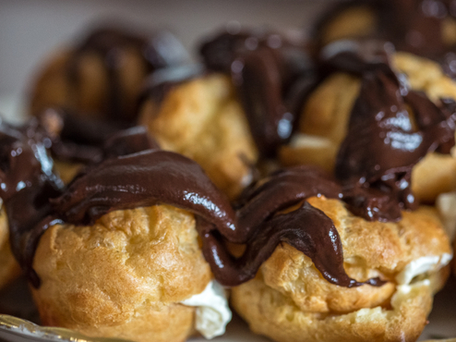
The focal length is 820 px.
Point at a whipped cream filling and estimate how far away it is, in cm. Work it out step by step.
Location: (210, 311)
Edge pixels: (210, 282), (213, 337)
Apparent span = √((213 - 210)² + (337 - 282)²) = 55 px
Physical span ≈ 1.4 cm
Depth = focal length · physical span / apparent span = 820 · 1.4 / 55 = 20.9 cm
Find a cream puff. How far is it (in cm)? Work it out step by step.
Location: (339, 264)
Edge pixels: (215, 250), (448, 274)
Apparent span = √((448 - 215)² + (274 - 250)²) = 234 px
Physical span ≈ 5.7 cm
Depth = focal length · physical span / apparent span = 820 · 5.7 / 234 = 20.0 cm
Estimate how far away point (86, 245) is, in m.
0.198
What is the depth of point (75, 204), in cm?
20.1
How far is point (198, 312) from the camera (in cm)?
20.7
